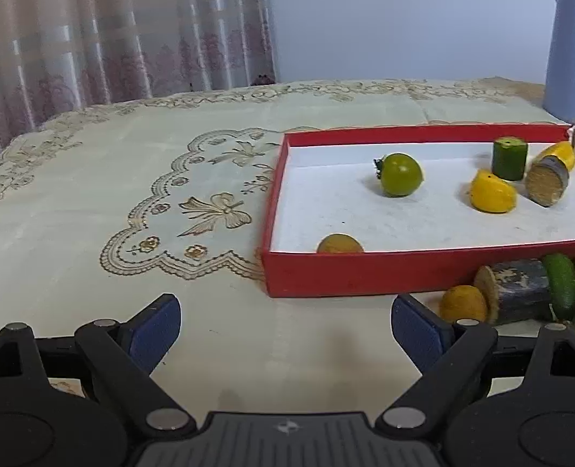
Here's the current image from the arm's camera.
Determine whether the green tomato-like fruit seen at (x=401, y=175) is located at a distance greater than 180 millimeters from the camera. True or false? True
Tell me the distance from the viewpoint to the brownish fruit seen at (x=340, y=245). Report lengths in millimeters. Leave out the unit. 235
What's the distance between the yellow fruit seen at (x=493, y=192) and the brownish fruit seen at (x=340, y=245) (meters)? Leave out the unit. 0.141
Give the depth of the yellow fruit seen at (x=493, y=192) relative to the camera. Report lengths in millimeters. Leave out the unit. 282
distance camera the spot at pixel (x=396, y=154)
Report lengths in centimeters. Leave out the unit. 31.1
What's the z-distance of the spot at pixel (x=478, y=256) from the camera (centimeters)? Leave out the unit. 20.8
